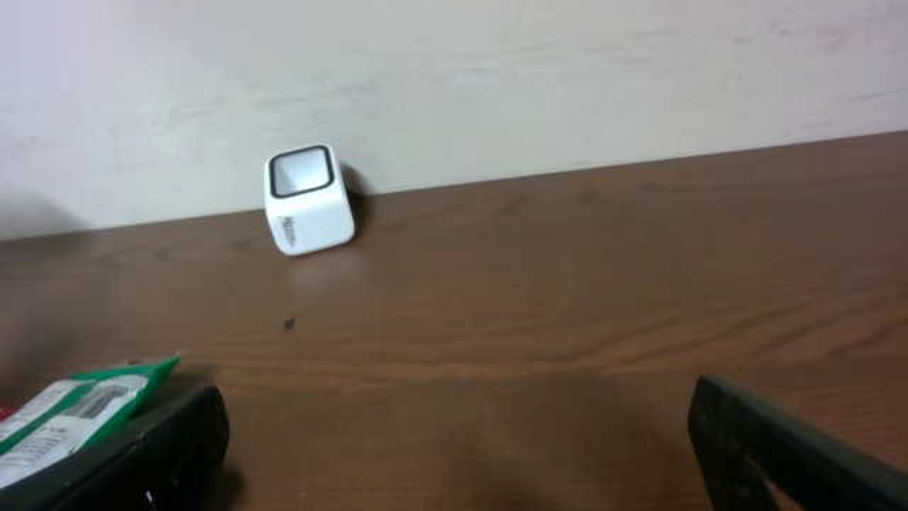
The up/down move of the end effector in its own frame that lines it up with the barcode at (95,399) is 6 inches down.
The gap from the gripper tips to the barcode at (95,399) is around 13 inches.
